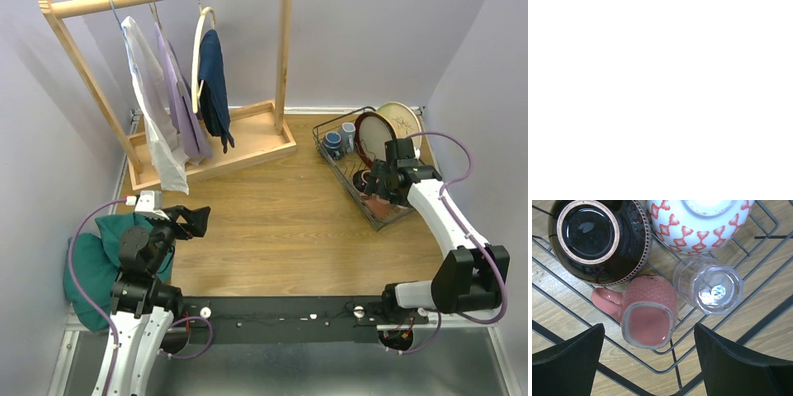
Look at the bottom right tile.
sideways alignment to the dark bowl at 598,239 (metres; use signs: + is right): -0.043
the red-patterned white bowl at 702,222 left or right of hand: right
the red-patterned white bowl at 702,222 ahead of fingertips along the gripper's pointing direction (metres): 0.076
